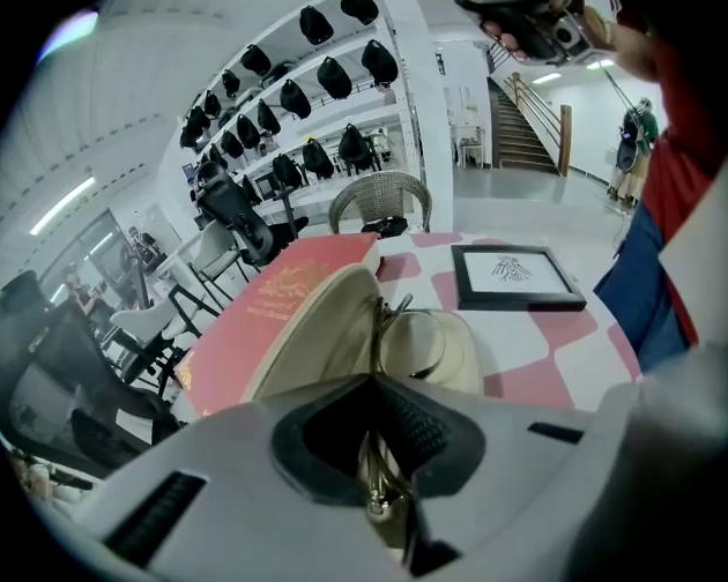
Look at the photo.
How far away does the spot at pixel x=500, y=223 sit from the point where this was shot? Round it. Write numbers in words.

One hundred thirty-eight centimetres.

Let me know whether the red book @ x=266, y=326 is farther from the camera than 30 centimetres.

No.

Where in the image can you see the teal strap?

Can't see any teal strap.

